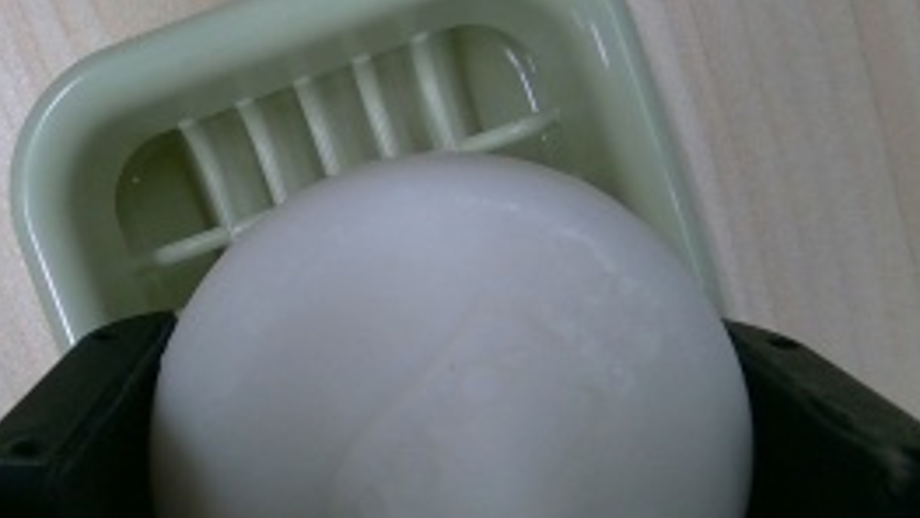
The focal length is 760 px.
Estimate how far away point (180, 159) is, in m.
0.120
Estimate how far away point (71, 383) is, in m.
0.078
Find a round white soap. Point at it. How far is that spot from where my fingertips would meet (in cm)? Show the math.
Where the fingertips would meet: pixel (415, 348), depth ≈ 11.2 cm
Round white soap: pixel (453, 418), depth ≈ 6.9 cm
Ahead = object depth - fingertip depth = 6.9 - 11.2 = -4.3 cm
Right of the fingertips ≈ 0.0 cm
Down from the fingertips ≈ 0.4 cm
Total distance = √(ahead² + right² + down²) = √((-4.3)² + 0.0² + 0.4²) = 4.3 cm
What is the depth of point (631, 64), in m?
0.096
